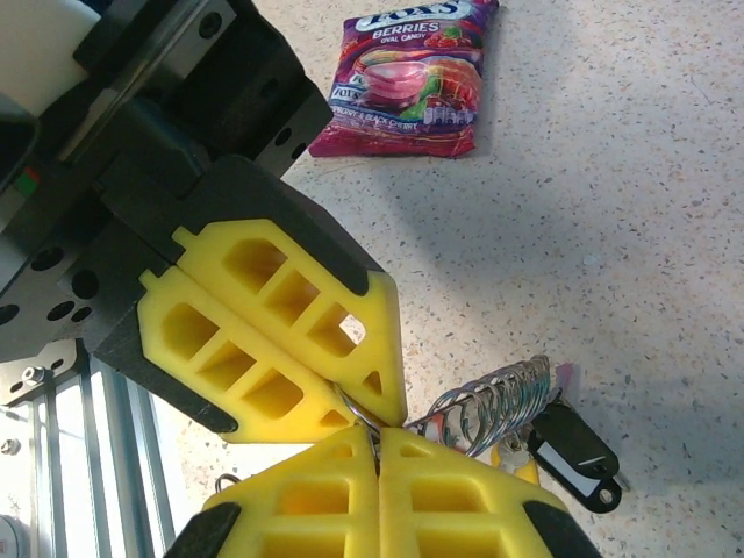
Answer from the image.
Query: gripper-frame offset to the snack packet in mm? Number only. Use signs: + is right and down and forward.
Result: (22, -56, 301)
